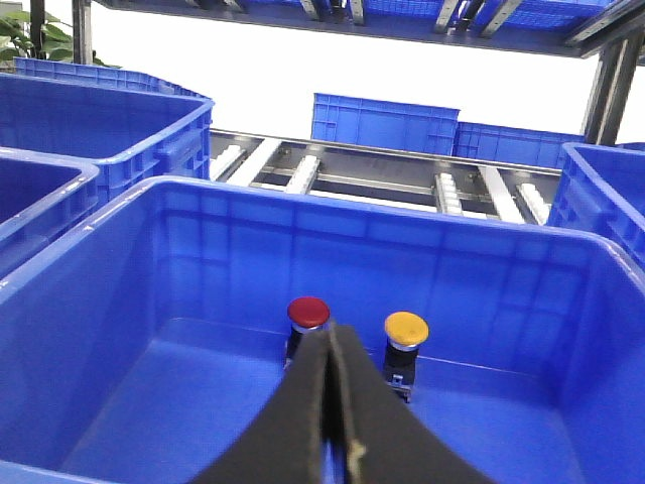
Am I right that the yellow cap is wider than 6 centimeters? No
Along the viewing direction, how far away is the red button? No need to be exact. 43 centimeters
